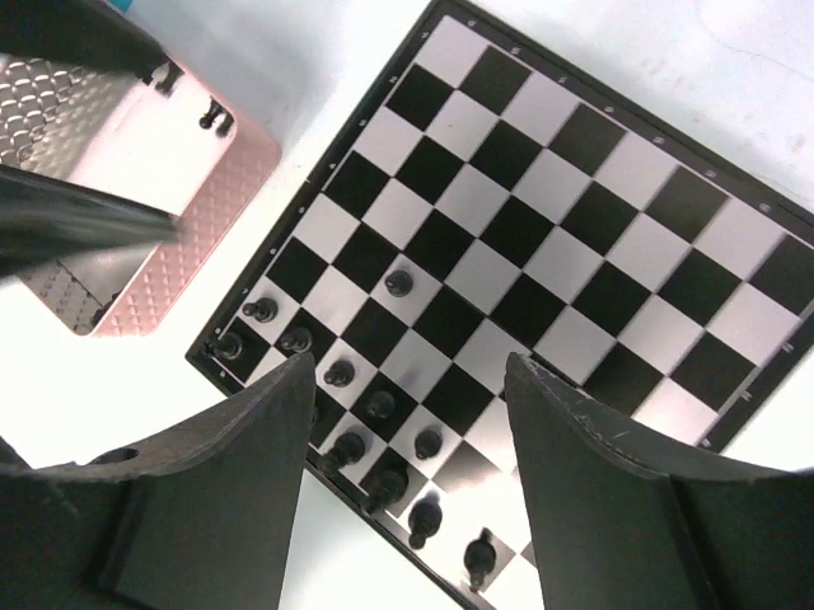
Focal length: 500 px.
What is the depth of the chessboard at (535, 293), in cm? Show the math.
Actual size ≈ 27.7 cm
Edges: (371, 524), (659, 121)
Apparent size = √((659 − 371)² + (524 − 121)²) = 495 px
Depth = focal length × actual size / apparent size = 500 × 27.7 / 495 = 28.0 cm
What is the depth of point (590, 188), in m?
0.268
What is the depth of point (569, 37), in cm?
28.4
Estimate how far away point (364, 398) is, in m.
0.293
